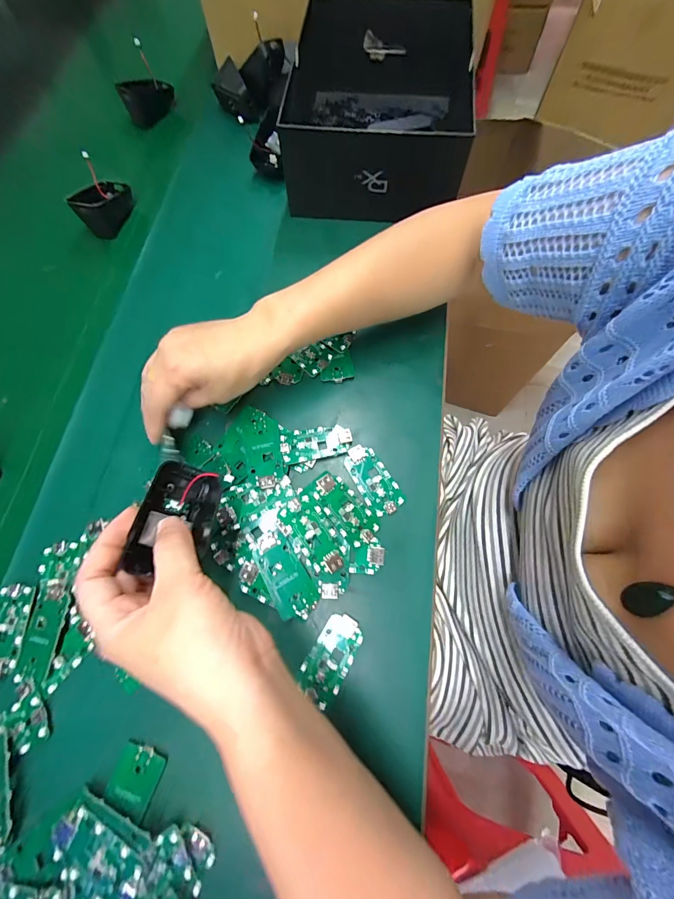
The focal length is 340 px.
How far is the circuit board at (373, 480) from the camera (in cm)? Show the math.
Edge pixels: (350, 447), (394, 513)
Physical span ≈ 6.9 cm
Apparent span = sqrt((394 - 350)^2 + (513 - 447)^2) = 79 px
Depth = focal length * physical span / apparent span = 340 * 6.9 / 79 = 29.7 cm
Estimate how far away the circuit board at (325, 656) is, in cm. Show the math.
Edge pixels: (354, 619), (309, 696)
Physical span ≈ 6.7 cm
Apparent span = sqrt((354 - 309)^2 + (696 - 619)^2) = 89 px
Depth = focal length * physical span / apparent span = 340 * 6.7 / 89 = 25.6 cm
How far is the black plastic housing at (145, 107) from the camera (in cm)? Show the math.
Edge pixels: (116, 91), (174, 91)
Physical span ≈ 8.0 cm
Apparent span = 174 - 116 = 58 px
Depth = focal length * physical span / apparent span = 340 * 8.0 / 58 = 46.9 cm
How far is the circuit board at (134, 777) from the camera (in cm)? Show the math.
Edge pixels: (152, 747), (122, 814)
Physical span ≈ 5.0 cm
Apparent span = sqrt((152 - 122)^2 + (814 - 747)^2) = 73 px
Depth = focal length * physical span / apparent span = 340 * 5.0 / 73 = 23.3 cm
